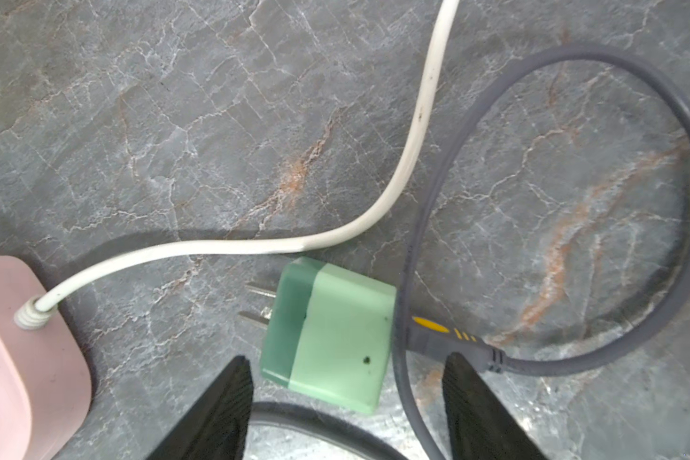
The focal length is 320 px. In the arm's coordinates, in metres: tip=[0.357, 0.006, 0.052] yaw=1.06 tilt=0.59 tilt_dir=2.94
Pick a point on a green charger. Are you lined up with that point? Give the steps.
Green charger: pixel (338, 333)
Going straight down, the gripper lands at: (350, 360)
Error right in the image ≈ -0.004 m
Error up in the image ≈ 0.008 m
Image right, in the arm's axes = (cos(yaw), sin(yaw)) = (cos(1.06), sin(1.06)) = (0.489, 0.872)
Image up, in the arm's axes = (-sin(yaw), cos(yaw)) = (-0.872, 0.489)
Move = error right × image right + error up × image up = -0.004 × (0.489, 0.872) + 0.008 × (-0.872, 0.489) = (-0.009, 0.000) m
Goal = tip + move = (0.357, 0.006) + (-0.009, 0.000) = (0.348, 0.006) m
Distance to move = √((-0.009)² + 0.000²) = 0.009 m
Lined up (within 0.02 m)? 0.009 < 0.02, so yes
